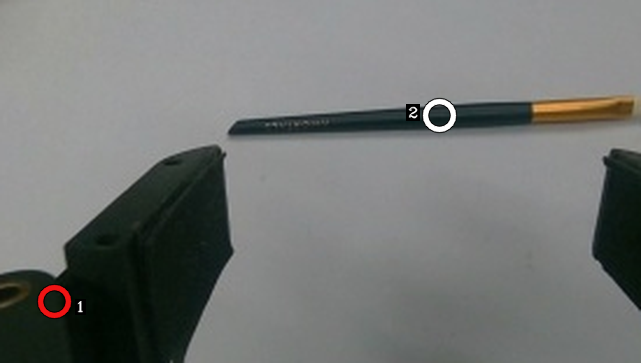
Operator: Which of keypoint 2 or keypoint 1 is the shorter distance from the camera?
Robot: Pretty sure it's keypoint 1.
